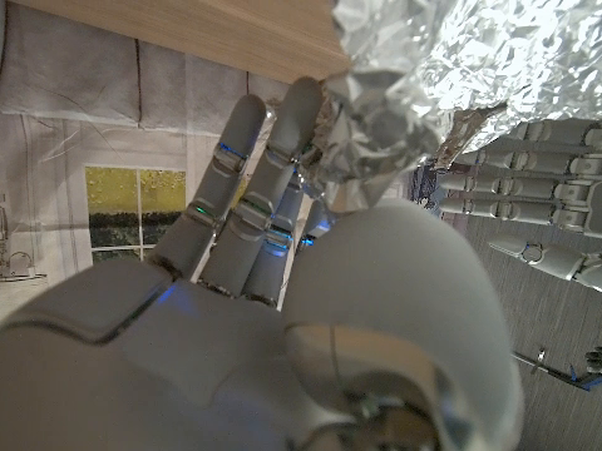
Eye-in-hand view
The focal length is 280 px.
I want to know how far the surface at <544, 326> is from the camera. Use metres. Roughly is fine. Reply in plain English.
The surface at <544, 326> sits about 1.48 metres away.

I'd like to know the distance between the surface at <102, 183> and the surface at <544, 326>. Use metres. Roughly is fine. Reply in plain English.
Looks like 1.92 metres.

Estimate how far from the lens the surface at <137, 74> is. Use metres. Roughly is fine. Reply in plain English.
It's about 0.42 metres away.

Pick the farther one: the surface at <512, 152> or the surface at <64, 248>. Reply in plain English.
It's the surface at <64, 248>.

